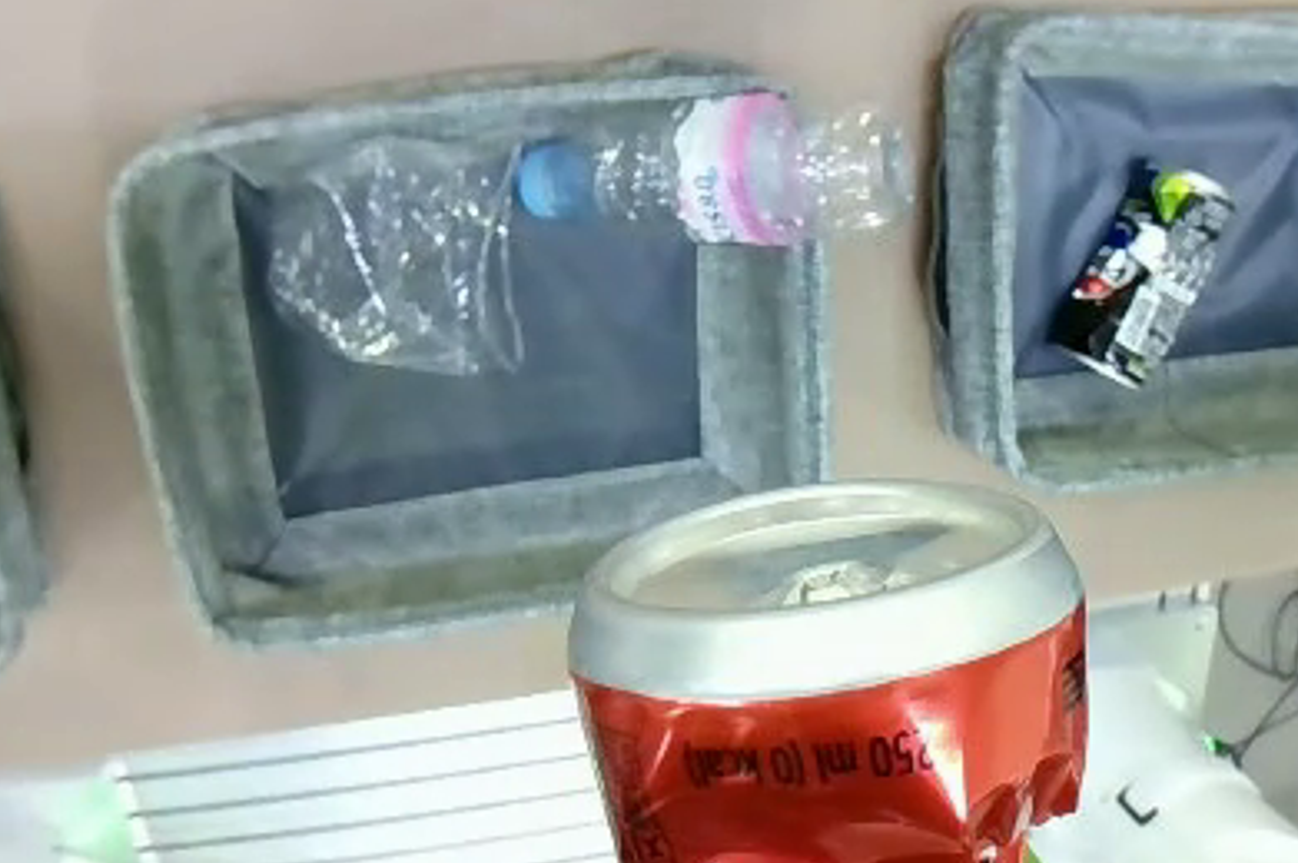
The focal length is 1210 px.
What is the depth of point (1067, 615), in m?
0.112
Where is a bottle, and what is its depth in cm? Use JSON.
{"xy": [728, 164], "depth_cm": 43.7}
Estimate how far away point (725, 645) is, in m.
0.106
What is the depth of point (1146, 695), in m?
0.845
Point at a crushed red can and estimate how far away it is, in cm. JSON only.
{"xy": [831, 678], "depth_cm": 10.3}
